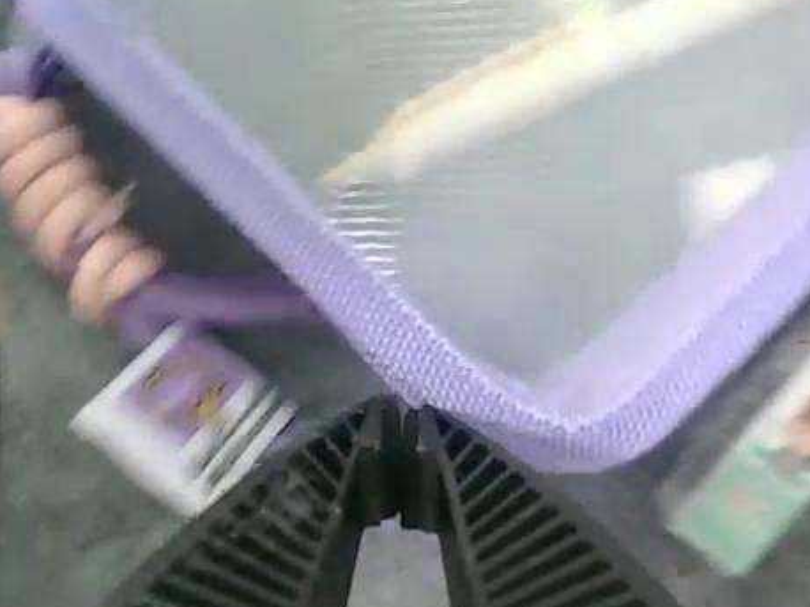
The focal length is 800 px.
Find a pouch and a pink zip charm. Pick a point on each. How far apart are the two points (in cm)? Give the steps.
Pouch: pixel (487, 82), depth ≈ 15.3 cm
Pink zip charm: pixel (53, 207), depth ≈ 15.7 cm
Offset across the image ≈ 8.8 cm
Depth offset = 15.7 − 15.3 = 0.4 cm
Straight-line distance = √(offset across the image² + depth offset²) = √(8.8² + 0.4²) = 8.8 cm
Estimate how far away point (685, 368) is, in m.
0.14
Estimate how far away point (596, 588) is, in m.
0.09
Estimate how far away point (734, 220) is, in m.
0.15
